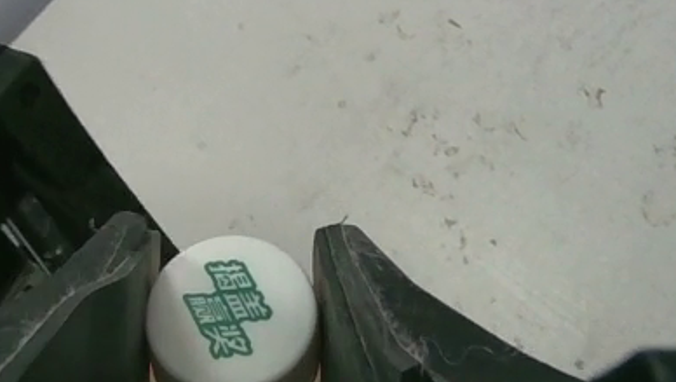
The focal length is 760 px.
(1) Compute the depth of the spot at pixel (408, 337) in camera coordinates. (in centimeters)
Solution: 8.7
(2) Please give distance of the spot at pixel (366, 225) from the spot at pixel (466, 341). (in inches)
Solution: 19.0
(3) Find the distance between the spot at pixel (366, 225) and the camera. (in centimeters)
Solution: 57.0
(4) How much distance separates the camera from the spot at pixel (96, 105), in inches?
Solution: 27.6
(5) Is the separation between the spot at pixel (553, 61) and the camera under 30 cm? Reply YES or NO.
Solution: NO
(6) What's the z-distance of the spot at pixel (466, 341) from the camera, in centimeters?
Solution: 8.8
